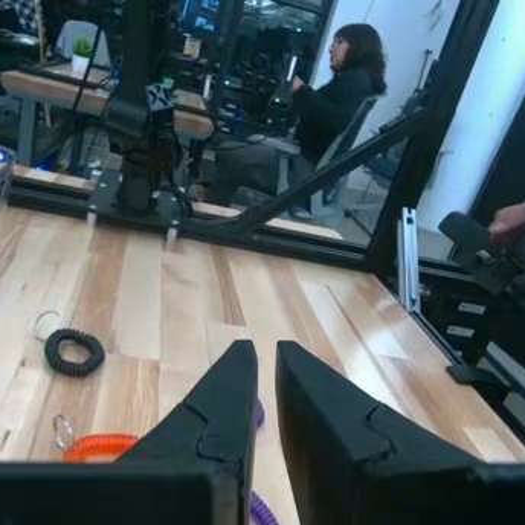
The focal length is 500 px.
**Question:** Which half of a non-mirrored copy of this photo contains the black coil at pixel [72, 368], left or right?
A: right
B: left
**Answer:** B

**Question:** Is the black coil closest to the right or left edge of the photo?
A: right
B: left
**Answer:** B

